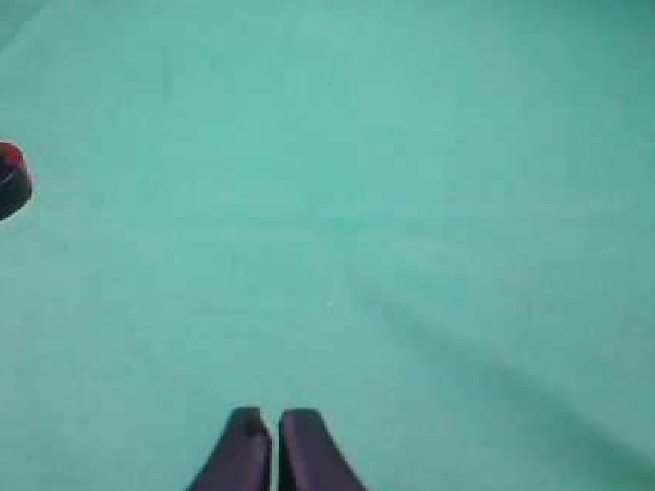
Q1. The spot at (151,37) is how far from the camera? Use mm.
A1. The spot at (151,37) sits about 564 mm away.

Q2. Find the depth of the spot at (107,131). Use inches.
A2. That's 17.9 in.

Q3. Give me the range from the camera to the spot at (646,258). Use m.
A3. Looks like 0.348 m.

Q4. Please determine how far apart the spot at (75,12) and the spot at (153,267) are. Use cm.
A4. Just about 34.9 cm.

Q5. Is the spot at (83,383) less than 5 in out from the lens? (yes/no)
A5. no

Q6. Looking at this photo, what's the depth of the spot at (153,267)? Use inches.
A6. Somewhere near 13.8 in.

